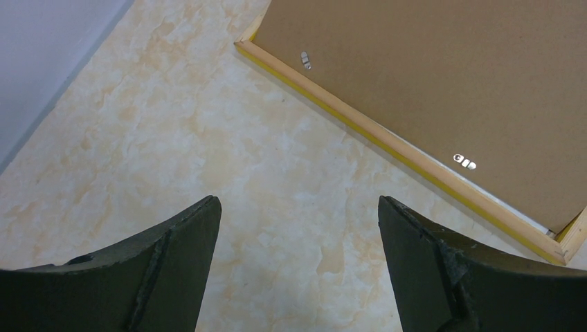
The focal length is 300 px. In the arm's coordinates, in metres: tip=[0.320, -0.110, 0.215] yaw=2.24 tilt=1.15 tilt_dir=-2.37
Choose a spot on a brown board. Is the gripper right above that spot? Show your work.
Brown board: pixel (461, 72)
Spot straight below the gripper: (336, 228)
Offset right in the picture: about 0.137 m
Offset up in the picture: about 0.154 m
Picture right, in the arm's axes = (cos(yaw), sin(yaw)) = (cos(2.24), sin(2.24)) = (-0.620, 0.784)
Picture up, in the arm's axes = (-sin(yaw), cos(yaw)) = (-0.784, -0.620)
Move = offset right * picture right + offset up * picture up = 0.137 * (-0.620, 0.784) + 0.154 * (-0.784, -0.620) = (-0.206, 0.012) m
Goal = tip + move = (0.320, -0.110) + (-0.206, 0.012) = (0.114, -0.098) m
Length of the move = sqrt((-0.206)^2 + 0.012^2) = 0.206 m
Lined up (within 0.02 m)? 0.206 >= 0.02, so no
